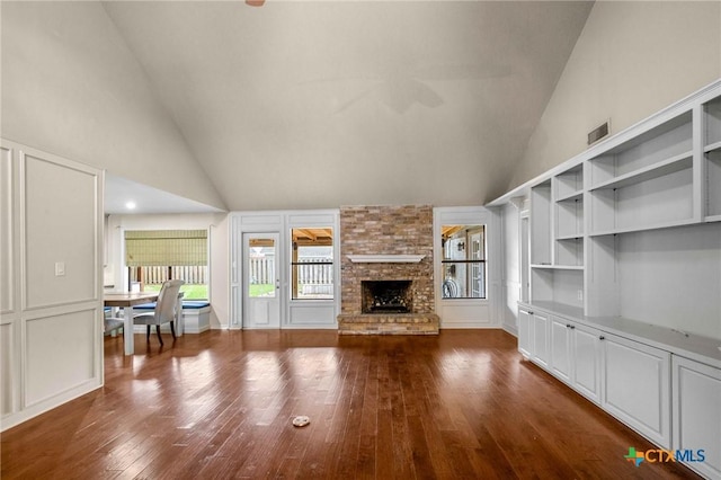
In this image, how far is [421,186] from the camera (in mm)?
6242

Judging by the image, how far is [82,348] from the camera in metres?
3.46

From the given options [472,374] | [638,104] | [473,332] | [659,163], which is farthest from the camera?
[473,332]

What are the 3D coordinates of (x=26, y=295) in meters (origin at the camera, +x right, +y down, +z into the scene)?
(-2.88, 0.48, 2.95)

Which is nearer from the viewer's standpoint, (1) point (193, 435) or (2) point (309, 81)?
(1) point (193, 435)

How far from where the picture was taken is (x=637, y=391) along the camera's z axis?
2594 mm

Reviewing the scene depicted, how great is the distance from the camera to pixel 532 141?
17.0 feet

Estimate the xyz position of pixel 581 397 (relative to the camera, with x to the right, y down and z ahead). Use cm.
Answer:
(215, 152, 331)

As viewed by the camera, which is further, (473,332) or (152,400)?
(473,332)

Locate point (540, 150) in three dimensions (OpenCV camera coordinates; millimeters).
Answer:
(2619, -1306, 4980)

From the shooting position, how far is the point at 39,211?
3.06 metres

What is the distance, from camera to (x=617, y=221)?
3.41m

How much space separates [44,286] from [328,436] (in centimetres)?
288

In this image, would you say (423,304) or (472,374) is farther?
(423,304)

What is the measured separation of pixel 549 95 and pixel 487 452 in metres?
4.33

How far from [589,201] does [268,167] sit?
182 inches

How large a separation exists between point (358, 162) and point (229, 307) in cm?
389

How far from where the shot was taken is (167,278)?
7223mm

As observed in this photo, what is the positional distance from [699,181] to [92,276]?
5.31m

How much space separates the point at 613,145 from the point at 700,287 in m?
1.34

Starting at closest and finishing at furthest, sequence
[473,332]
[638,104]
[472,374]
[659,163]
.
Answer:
[659,163], [638,104], [472,374], [473,332]

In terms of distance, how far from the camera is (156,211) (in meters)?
6.74

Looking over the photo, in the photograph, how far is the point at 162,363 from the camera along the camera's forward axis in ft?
15.0
